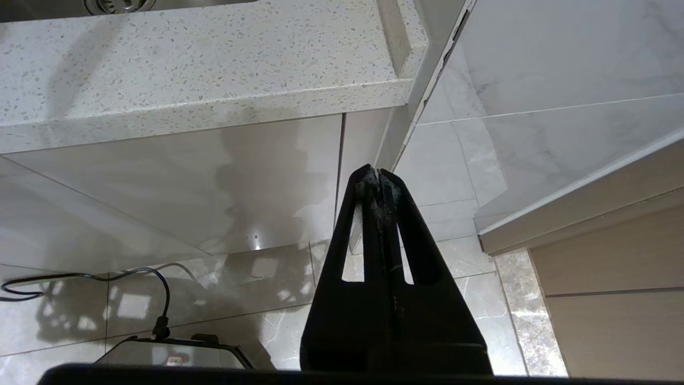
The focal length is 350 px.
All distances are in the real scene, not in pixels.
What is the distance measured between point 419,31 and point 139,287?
1.047 metres

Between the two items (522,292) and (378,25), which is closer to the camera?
(378,25)

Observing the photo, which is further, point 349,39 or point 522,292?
point 522,292

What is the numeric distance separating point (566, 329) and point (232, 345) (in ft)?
3.246

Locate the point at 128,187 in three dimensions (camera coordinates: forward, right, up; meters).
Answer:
(0.442, -0.280, 0.008)

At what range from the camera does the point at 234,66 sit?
27.9cm

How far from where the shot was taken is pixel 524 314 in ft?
3.507

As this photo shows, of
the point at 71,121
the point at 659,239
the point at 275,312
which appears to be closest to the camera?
the point at 71,121

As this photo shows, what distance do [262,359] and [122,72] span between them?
88.6 centimetres

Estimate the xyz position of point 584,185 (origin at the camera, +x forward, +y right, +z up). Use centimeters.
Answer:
(68.2, 47.9, 1.6)

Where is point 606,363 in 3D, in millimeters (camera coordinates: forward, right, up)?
(925, 712, -461)

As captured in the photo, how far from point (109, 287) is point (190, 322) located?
258 mm

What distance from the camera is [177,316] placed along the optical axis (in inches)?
37.83

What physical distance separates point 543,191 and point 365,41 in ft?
1.934

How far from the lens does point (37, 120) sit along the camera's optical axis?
0.257 m

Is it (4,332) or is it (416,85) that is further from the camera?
(4,332)

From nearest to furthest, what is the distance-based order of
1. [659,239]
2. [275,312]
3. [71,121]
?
[71,121] < [659,239] < [275,312]

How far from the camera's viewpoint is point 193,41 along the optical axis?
28.6cm

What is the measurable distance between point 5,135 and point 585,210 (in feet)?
2.884

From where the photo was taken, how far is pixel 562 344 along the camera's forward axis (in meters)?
1.057

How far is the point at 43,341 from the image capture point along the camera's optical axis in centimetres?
93.3

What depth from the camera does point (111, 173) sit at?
0.398m

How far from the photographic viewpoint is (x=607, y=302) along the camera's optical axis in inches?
34.54
